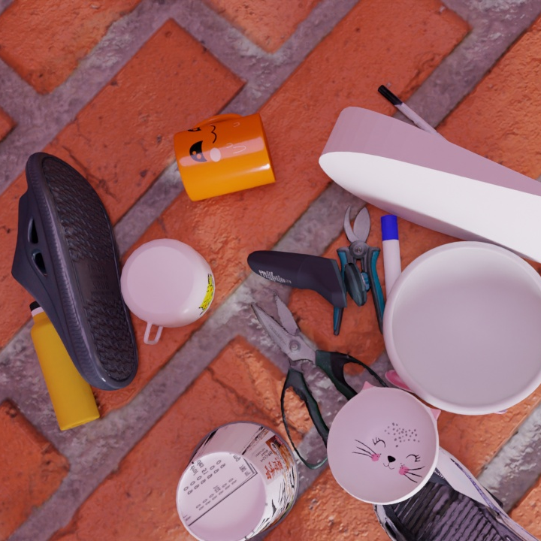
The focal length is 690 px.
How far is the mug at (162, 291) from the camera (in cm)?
75.3
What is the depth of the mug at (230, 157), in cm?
77.7
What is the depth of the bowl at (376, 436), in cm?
70.1
